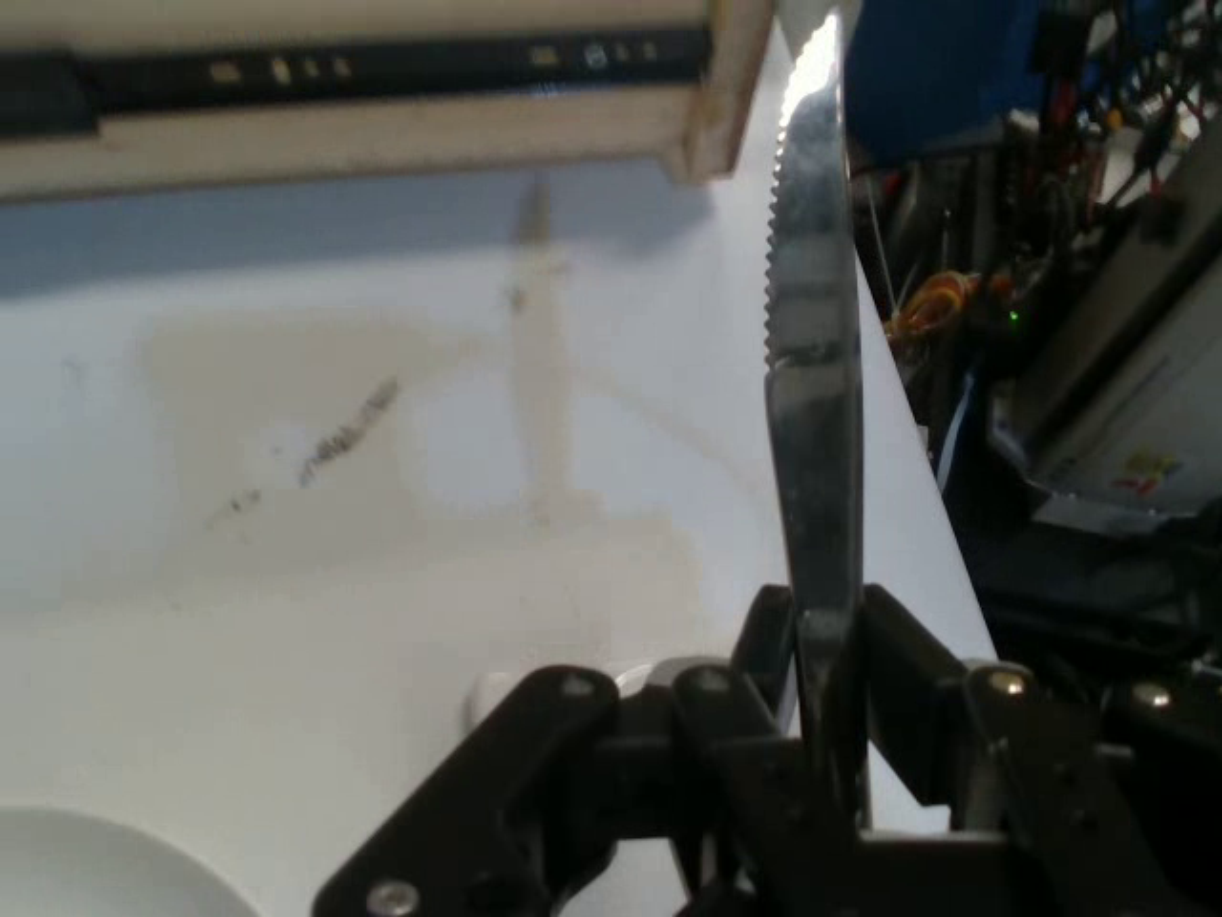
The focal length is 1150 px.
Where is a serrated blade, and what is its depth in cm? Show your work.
Pixel: (812, 266)
Endpoints: (768, 378), (860, 378)
Size in the image = 860 - 768 = 92 px
Physical size ≈ 1.4 cm
Distance = focal length × physical size / size in the image = 1150 × 1.4 / 92 = 17.5 cm
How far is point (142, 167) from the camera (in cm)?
37.3
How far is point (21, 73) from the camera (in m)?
0.329
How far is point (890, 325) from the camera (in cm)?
76.1
